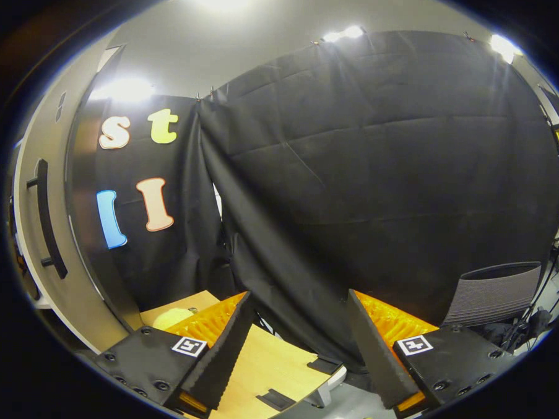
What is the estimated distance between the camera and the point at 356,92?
0.551 metres

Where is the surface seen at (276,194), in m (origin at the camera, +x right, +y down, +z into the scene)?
(-0.013, -0.073, 0.820)

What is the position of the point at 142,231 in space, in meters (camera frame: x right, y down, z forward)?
(-0.704, 0.118, 0.821)

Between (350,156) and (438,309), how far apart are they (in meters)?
0.759

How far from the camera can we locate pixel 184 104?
1070 mm

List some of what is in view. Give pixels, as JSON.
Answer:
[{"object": "grey mesh chair", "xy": [494, 292]}, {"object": "long dark handle", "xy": [45, 218]}, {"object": "light wooden bench", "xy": [268, 369]}, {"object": "open cabinet door", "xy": [36, 246]}]

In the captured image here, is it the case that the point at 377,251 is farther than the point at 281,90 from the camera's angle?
No

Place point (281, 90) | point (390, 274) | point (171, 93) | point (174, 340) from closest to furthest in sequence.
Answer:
point (174, 340)
point (390, 274)
point (281, 90)
point (171, 93)

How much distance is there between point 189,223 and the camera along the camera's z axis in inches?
42.61

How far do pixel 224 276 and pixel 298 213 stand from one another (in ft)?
2.169

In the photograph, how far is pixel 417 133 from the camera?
0.464m

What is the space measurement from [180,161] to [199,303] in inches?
35.86

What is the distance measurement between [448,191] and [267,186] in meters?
0.698

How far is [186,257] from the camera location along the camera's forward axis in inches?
40.98

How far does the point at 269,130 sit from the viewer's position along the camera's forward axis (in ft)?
2.612

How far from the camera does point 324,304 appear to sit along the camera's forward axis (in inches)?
30.20

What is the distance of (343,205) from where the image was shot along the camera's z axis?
659 mm

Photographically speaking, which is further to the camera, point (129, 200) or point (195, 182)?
point (195, 182)
